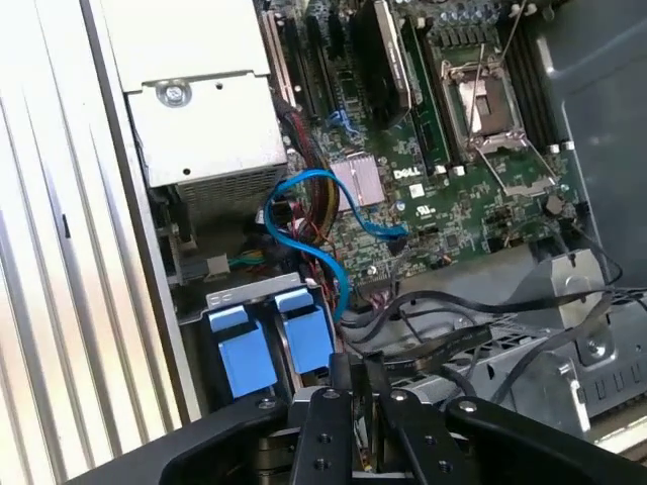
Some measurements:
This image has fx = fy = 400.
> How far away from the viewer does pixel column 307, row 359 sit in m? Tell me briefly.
Depth: 0.189m.
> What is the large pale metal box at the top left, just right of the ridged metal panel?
A power supply unit
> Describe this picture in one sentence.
A black robot gripper reaches into an open desktop computer case, with a green circuit board, a metal power supply box, blue plastic drive holders and several cables in view.
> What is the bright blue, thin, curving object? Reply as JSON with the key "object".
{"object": "cable"}
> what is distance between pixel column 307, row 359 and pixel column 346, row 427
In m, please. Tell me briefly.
approx 0.102m
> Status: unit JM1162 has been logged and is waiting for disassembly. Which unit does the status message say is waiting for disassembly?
JM1162
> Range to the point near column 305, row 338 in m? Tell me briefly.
About 0.190m from the camera.
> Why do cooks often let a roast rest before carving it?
Resting helps the meat hold on to its juices when it is cut.
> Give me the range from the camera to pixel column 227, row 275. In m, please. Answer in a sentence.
That's 0.243m.
